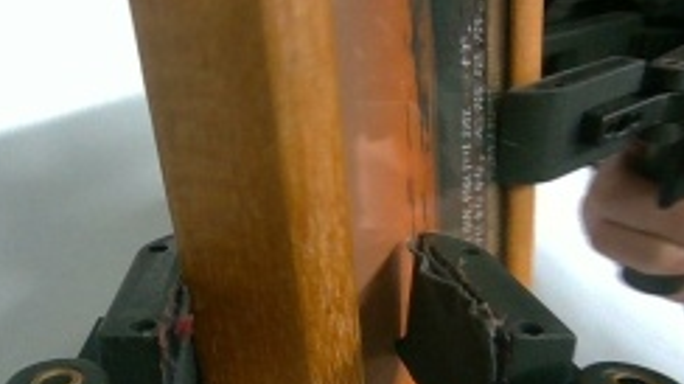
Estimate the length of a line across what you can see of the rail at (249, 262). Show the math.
Physical size: about 2.2 cm
Opposite edges: (183, 272), (352, 248)
Size in the image = sqrt((352 - 183)^2 + (272 - 248)^2) = 171 px
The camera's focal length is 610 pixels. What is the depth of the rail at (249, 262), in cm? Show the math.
Depth = focal length * physical size / size in the image = 610 * 2.2 / 171 = 7.8 cm
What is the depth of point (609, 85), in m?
0.153
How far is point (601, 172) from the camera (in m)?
0.226
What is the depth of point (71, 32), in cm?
23.8
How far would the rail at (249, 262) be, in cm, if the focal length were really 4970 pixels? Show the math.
Depth = focal length * physical size / size in the image = 4970 * 2.2 / 171 = 63.9 cm
